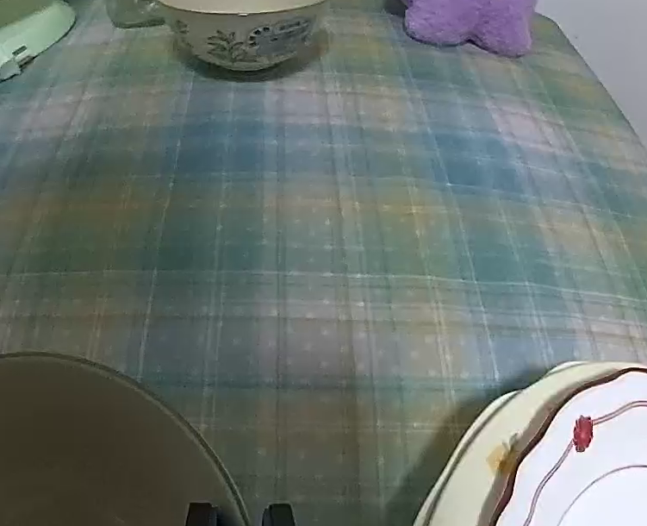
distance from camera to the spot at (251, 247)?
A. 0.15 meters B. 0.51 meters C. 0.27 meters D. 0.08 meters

C. 0.27 meters

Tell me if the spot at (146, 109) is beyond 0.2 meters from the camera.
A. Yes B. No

A. Yes

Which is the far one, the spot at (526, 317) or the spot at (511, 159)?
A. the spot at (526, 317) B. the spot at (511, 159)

B. the spot at (511, 159)

